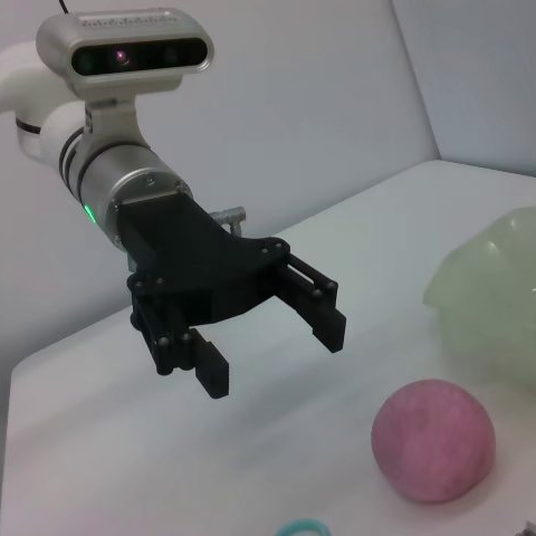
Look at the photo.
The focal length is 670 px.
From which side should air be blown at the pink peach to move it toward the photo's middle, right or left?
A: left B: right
B: right
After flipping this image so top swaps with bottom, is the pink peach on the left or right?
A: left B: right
B: right
